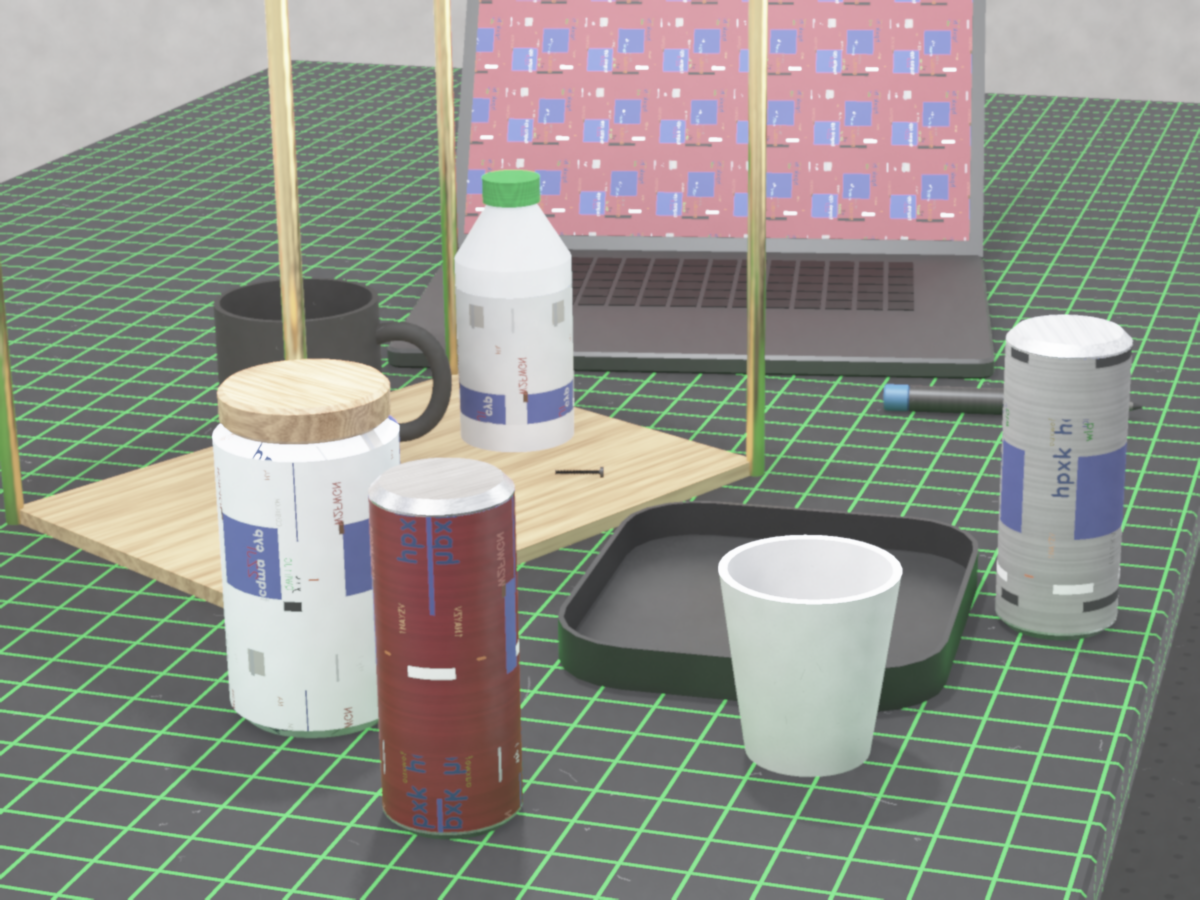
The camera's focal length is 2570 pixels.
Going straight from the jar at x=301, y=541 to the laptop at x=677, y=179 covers 77 centimeters.
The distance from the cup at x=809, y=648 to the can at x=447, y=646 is 14 centimeters.
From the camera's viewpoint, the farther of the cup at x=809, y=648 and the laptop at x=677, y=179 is the laptop.
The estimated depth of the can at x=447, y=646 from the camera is 92 centimeters.
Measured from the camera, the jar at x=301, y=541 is 100 centimeters away.
